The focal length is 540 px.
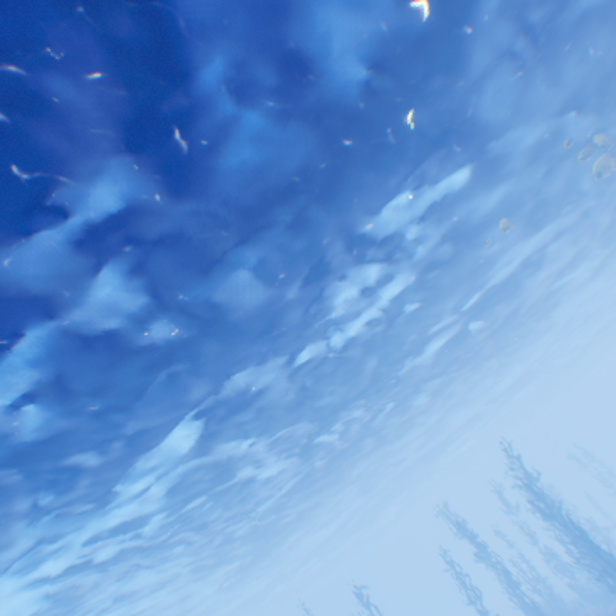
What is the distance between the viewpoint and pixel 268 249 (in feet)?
35.9

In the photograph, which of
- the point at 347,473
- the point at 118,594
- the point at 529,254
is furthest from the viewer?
the point at 347,473

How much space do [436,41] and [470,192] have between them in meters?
5.46

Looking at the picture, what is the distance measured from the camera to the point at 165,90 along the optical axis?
23.1 feet

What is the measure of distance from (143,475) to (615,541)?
3908cm

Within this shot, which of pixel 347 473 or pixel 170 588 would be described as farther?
pixel 347 473

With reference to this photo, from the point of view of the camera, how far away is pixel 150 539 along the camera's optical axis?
1986cm

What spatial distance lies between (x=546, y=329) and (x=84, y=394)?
29560mm

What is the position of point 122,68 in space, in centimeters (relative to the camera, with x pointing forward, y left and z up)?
(646, 226, 284)

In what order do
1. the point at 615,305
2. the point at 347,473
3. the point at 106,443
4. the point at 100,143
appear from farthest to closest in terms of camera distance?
the point at 615,305 → the point at 347,473 → the point at 106,443 → the point at 100,143

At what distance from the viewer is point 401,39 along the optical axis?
915 centimetres

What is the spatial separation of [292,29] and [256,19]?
634 millimetres

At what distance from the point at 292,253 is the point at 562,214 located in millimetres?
12511

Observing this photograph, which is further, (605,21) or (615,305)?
(615,305)

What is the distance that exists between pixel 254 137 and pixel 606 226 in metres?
20.6

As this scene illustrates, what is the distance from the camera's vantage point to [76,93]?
6294 millimetres

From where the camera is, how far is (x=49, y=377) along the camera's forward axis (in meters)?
9.49

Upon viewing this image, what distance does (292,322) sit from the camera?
13804 millimetres

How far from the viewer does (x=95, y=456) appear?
12.6m

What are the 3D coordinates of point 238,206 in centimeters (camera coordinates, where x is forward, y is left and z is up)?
(945, 127, 173)

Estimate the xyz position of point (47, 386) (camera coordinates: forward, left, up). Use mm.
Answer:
(9624, 4990, -1504)

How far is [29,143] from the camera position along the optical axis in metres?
6.32

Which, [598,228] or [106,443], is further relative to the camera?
[598,228]
